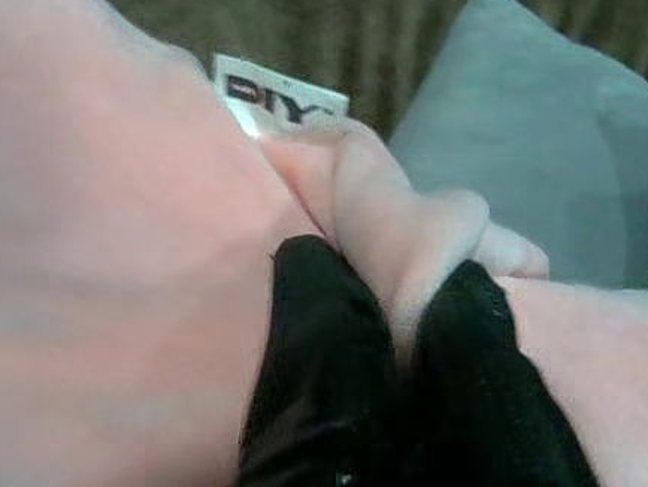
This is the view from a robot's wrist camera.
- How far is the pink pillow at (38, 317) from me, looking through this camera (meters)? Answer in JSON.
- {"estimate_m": 0.102}
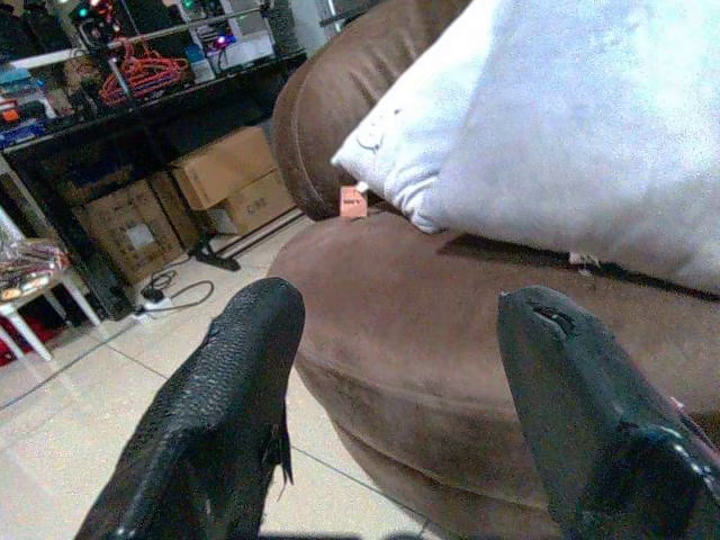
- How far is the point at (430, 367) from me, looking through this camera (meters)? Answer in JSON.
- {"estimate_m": 0.438}
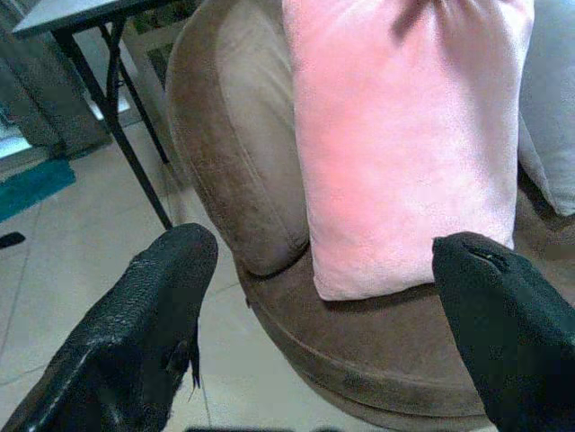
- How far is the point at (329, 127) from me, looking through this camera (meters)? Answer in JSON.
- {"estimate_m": 0.386}
